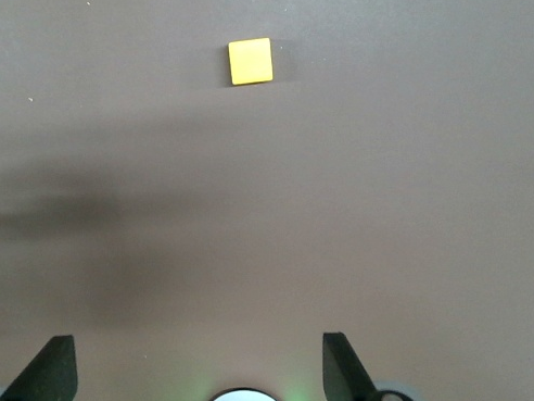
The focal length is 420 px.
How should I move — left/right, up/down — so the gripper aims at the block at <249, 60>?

Right: 4.1 cm / up: 17.4 cm

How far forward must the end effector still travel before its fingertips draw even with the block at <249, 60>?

37.6 cm

